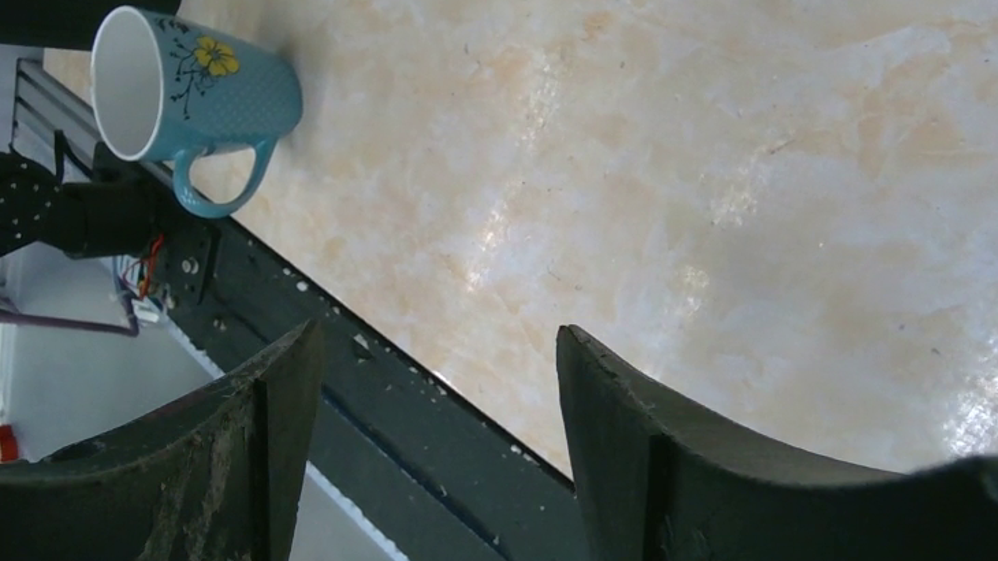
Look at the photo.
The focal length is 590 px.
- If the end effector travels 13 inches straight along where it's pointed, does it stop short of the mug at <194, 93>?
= no
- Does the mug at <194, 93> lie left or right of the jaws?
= left
